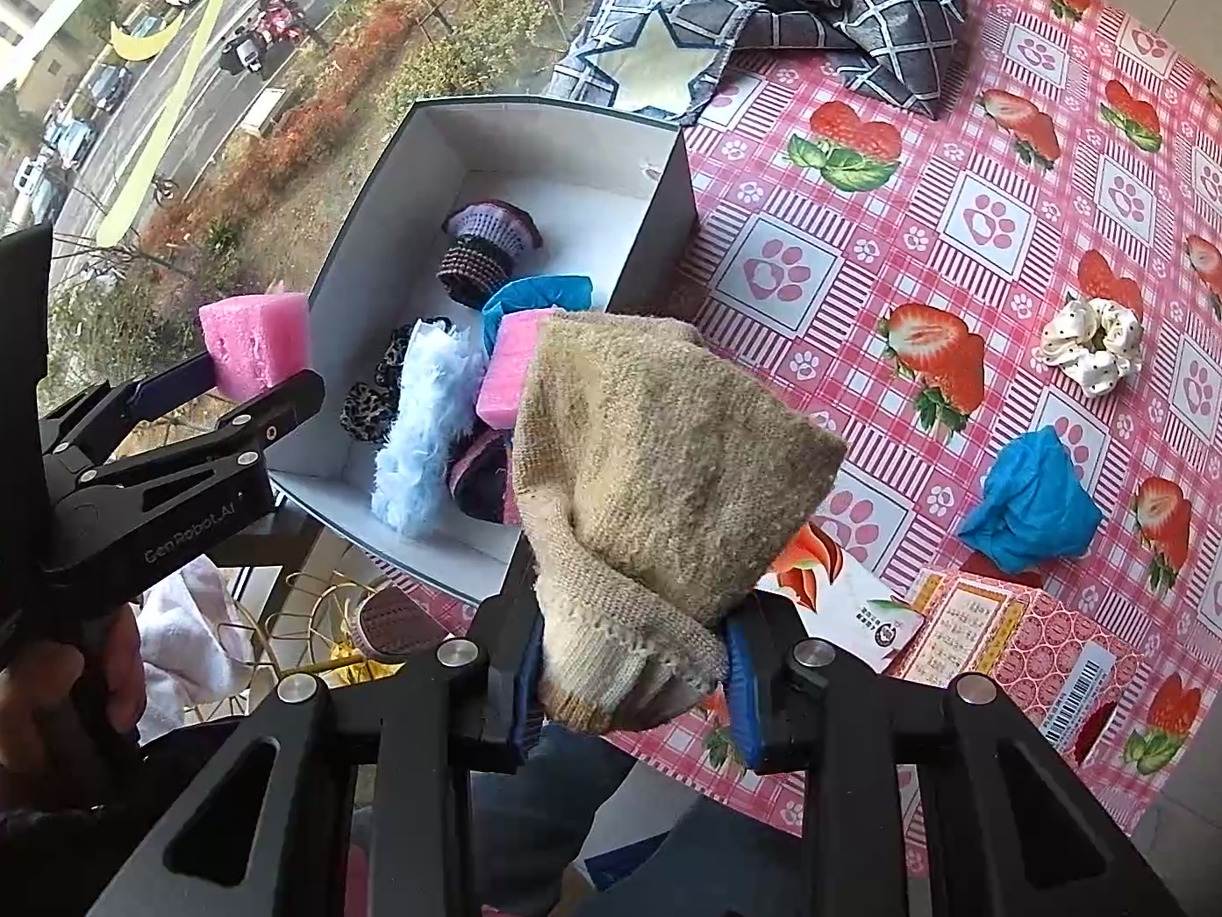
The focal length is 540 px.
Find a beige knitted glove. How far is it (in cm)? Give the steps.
Pixel: (659, 479)
Endpoints: (544, 657), (715, 355)
Span in the image = sqrt((715 - 544)**2 + (657 - 355)**2) = 347 px
Actual span ~ 5.9 cm
Depth = focal length * actual span / span in the image = 540 * 5.9 / 347 = 9.2 cm
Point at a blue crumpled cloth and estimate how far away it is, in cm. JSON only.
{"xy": [1032, 505], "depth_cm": 24.0}
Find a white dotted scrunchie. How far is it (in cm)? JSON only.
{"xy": [1093, 339], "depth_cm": 26.8}
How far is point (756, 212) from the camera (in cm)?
35.5
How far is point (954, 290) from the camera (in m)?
0.319
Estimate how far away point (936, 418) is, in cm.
30.6
